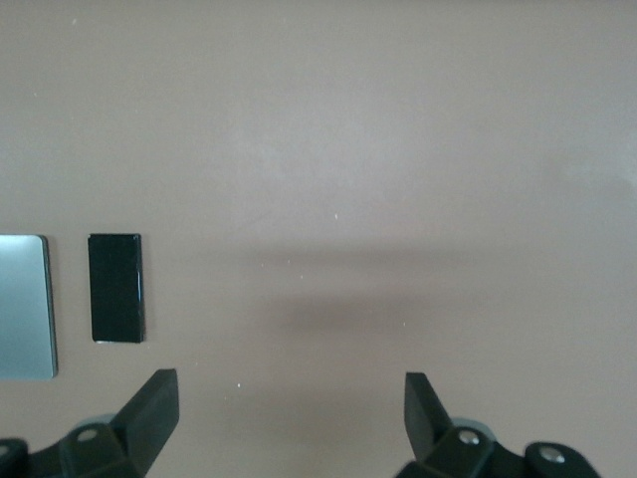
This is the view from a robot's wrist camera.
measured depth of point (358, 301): 54.2 cm
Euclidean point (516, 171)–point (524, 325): 21.6 cm
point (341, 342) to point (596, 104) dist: 47.0 cm
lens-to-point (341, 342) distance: 54.9 cm
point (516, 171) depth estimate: 51.8 cm
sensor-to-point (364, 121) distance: 51.4 cm
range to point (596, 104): 50.6 cm
